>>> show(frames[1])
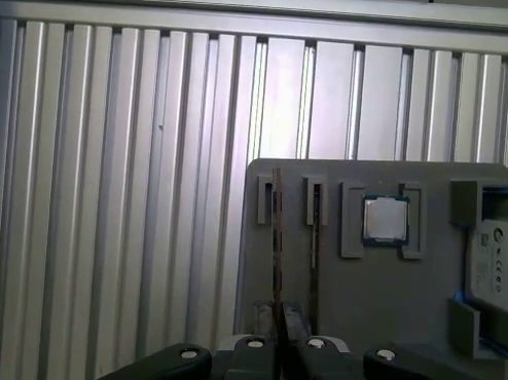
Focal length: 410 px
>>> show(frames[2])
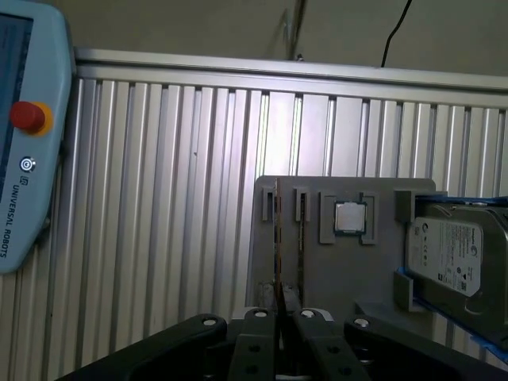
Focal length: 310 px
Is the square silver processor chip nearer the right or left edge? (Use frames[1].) right
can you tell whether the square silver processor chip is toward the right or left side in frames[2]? right
